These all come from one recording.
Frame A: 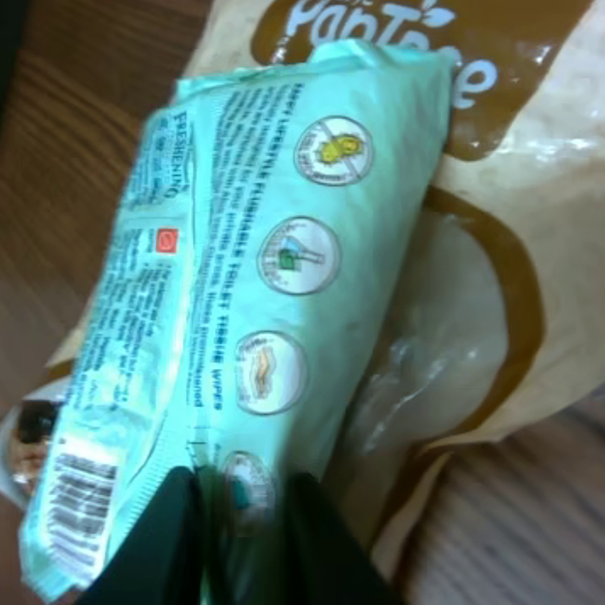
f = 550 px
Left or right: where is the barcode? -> Left.
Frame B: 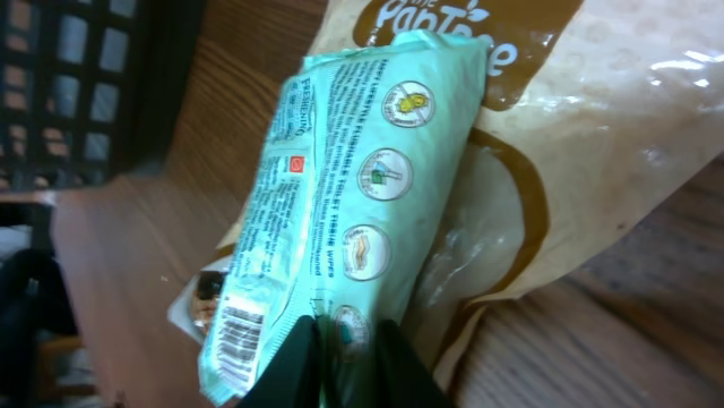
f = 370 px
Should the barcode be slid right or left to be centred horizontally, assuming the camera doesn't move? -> Right.
